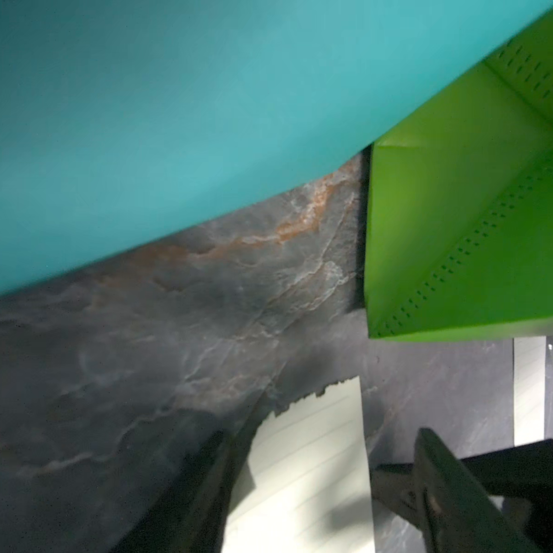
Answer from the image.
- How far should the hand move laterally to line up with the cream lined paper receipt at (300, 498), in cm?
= left 0.6
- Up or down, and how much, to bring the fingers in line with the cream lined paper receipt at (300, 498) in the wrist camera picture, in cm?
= down 3.5
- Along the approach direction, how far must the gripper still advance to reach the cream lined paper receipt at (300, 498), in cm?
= 0.6
